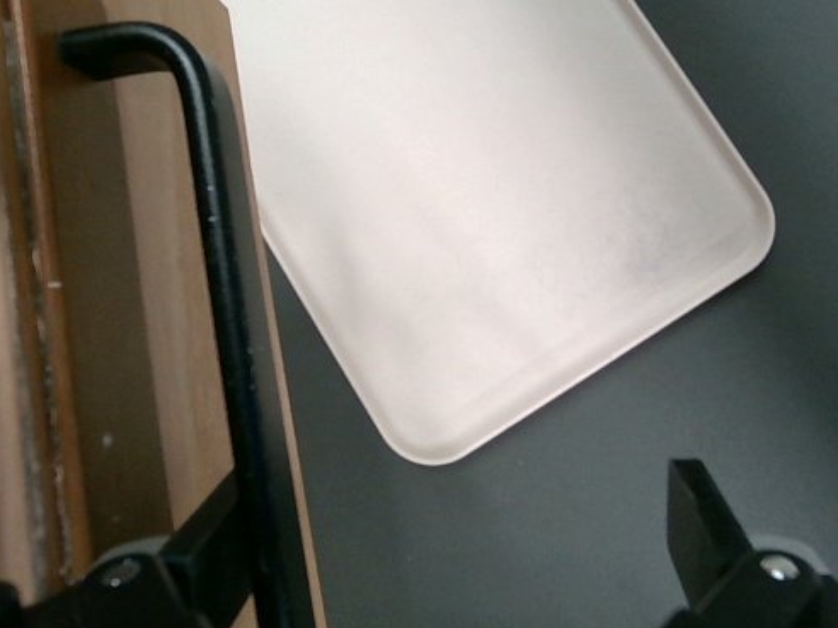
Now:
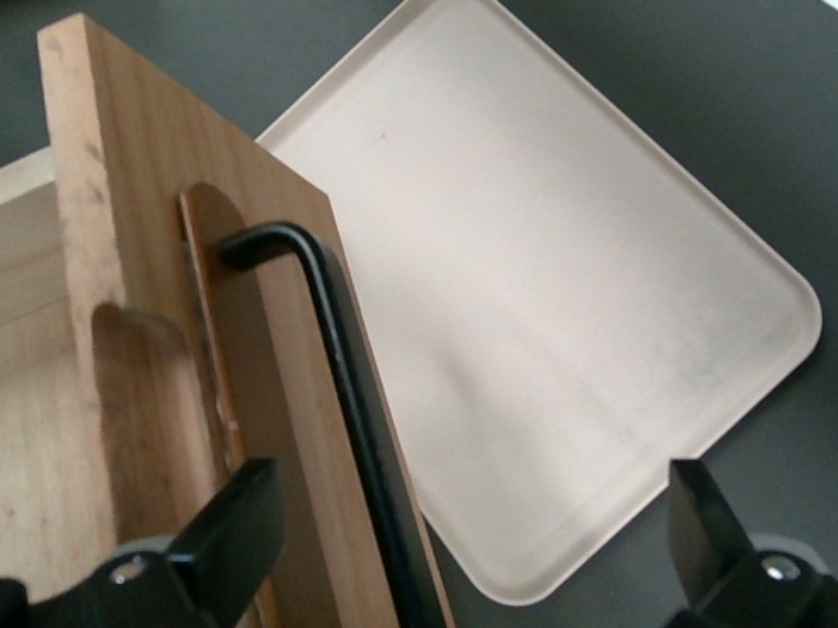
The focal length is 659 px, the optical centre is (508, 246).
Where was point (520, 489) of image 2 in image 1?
[444, 354]
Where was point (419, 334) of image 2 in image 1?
[358, 178]
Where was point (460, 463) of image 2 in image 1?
[384, 320]
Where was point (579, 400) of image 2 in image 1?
[521, 275]
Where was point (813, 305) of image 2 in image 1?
[768, 221]
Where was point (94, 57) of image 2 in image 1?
out of view
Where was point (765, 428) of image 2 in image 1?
[697, 329]
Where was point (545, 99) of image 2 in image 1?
out of view
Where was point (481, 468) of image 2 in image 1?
[406, 329]
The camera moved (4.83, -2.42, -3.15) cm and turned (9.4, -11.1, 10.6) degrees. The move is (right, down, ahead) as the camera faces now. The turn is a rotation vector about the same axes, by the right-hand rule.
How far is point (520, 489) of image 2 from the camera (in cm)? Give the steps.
In image 1: (444, 354)
Lens distortion: small
With the camera's turn undone = (444, 354) rotated by (-9.4, 11.1, -10.6) degrees = (604, 468)
Parallax in x = 604 - 520 = 84 px
Pixels from centre = 604 - 508 = 96 px
Depth = (focal length × move right - pixels from centre × move ahead) / parallax = (659 × 4.83 - 96 × (-3.15)) / 84 = (3182.97 - (-302.4)) / 84 = 3485.37 / 84 = 41.5 cm
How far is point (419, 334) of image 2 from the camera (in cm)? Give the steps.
In image 1: (358, 178)
Lens distortion: small
With the camera's turn undone = (358, 178) rotated by (-9.4, 11.1, -10.6) degrees = (488, 303)
Parallax in x = 488 - 419 = 69 px
Pixels from centre = 488 - 508 = -20 px
Depth = (focal length × move right - pixels from centre × move ahead) / parallax = (659 × 4.83 - (-20) × (-3.15)) / 69 = (3182.97 - 63) / 69 = 3119.97 / 69 = 45.2 cm
